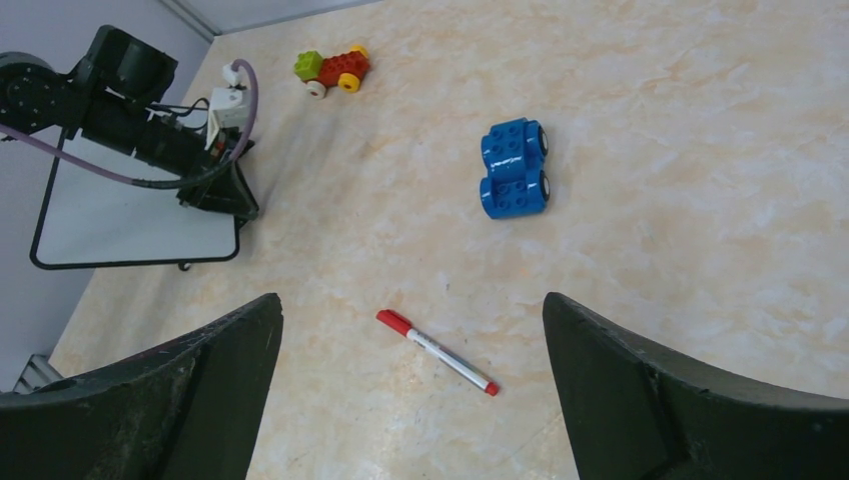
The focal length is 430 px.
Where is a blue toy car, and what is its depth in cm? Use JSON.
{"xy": [514, 145], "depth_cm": 39.0}
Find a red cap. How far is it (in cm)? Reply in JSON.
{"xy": [396, 322], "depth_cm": 41.8}
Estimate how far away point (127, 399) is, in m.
0.068
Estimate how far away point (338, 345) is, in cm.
45.5
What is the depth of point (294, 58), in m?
0.715
